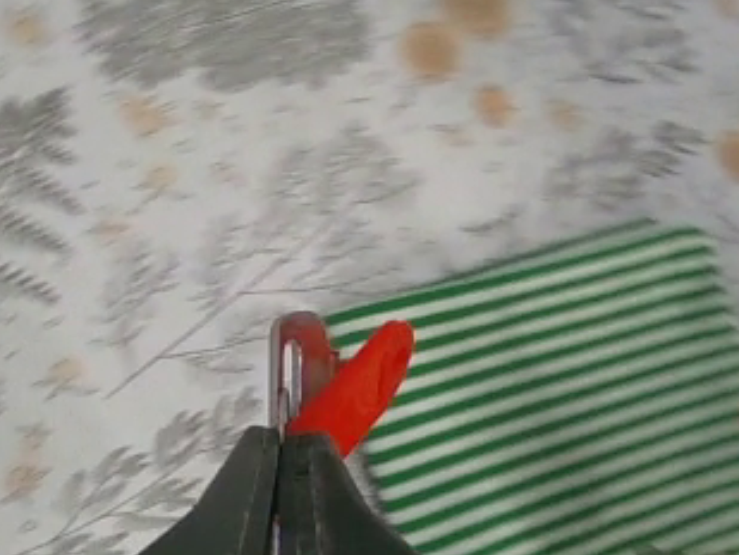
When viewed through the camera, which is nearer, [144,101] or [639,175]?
[144,101]

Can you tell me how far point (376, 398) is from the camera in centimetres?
16.7

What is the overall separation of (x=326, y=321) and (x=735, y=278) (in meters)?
0.224

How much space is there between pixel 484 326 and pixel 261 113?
13.1 centimetres

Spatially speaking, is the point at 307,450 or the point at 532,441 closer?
the point at 307,450

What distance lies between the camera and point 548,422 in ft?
1.309

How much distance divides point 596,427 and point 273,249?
0.159 meters

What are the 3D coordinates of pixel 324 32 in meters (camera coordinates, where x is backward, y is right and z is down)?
(-0.423, -0.021, -0.110)

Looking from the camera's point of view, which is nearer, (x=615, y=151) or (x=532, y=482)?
(x=532, y=482)

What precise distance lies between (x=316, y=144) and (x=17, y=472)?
0.184 metres

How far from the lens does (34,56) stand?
36.7cm

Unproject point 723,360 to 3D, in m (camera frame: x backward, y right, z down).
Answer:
(-0.445, 0.165, 0.039)

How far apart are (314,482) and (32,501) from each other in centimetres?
24.1

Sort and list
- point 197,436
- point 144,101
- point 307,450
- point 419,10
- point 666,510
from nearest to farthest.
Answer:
point 307,450 → point 197,436 → point 144,101 → point 666,510 → point 419,10

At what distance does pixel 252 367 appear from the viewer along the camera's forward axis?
0.365 metres

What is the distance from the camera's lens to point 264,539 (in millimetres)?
96

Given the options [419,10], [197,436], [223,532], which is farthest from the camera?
[419,10]

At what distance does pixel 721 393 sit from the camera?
438mm

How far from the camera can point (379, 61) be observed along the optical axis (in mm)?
430

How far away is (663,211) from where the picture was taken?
1.539 ft

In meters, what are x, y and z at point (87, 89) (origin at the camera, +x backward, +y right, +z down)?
(-0.372, -0.114, -0.076)

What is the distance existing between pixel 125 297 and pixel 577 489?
204mm

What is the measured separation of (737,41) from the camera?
0.524 m
